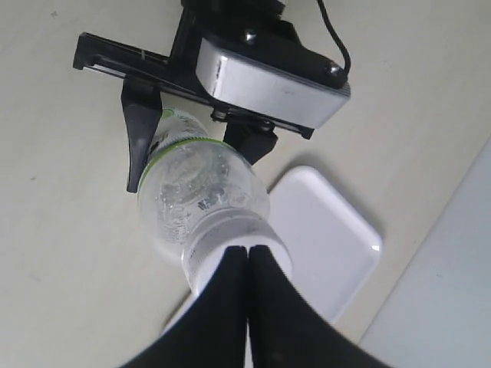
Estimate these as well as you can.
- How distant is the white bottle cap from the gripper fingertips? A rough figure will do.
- 1 in
